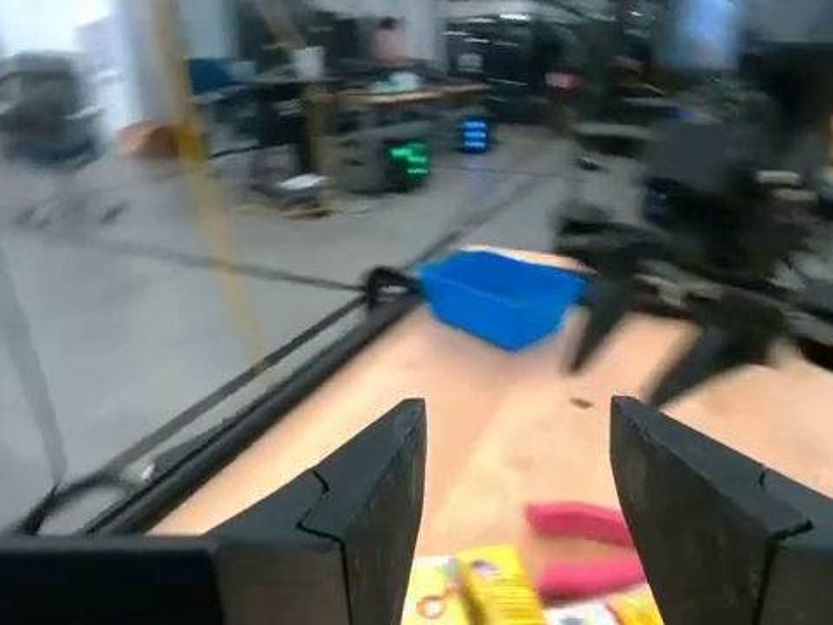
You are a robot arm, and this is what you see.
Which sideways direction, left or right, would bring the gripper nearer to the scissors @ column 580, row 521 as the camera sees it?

Right.

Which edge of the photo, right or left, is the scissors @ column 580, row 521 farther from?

Left.

